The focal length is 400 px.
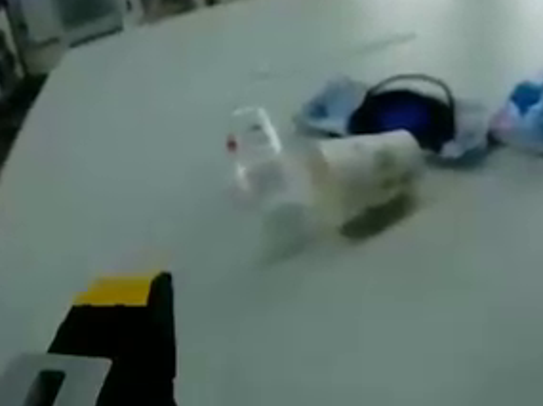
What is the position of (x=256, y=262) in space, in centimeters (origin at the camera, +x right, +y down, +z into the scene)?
(-1.4, 4.7, 32.5)

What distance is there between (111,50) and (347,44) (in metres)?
0.614

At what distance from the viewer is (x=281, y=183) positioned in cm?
32.4

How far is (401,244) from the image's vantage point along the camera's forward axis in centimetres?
30.2

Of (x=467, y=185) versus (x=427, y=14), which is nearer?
(x=467, y=185)

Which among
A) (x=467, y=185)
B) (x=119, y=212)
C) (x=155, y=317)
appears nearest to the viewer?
(x=155, y=317)

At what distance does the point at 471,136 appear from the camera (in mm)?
356

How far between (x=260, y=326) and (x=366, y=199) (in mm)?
125

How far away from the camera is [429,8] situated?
0.749m

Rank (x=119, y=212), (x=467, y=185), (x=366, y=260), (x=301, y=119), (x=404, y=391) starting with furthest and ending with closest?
(x=301, y=119) > (x=119, y=212) > (x=467, y=185) > (x=366, y=260) > (x=404, y=391)

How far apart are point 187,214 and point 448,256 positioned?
23.8cm

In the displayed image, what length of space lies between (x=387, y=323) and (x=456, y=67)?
1.374 ft

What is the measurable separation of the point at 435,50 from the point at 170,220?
0.476m

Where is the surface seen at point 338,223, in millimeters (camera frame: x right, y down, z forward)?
(55, 17, 336)

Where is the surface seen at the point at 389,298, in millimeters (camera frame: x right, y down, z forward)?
(77, 68, 270)

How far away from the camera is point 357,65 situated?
0.573 meters

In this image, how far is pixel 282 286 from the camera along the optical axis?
0.987ft

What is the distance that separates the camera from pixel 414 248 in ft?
0.971

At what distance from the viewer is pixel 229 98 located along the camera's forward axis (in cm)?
56.5

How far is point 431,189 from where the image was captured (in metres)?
0.339

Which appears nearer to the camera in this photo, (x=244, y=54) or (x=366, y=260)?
(x=366, y=260)

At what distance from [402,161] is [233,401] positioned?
0.730ft
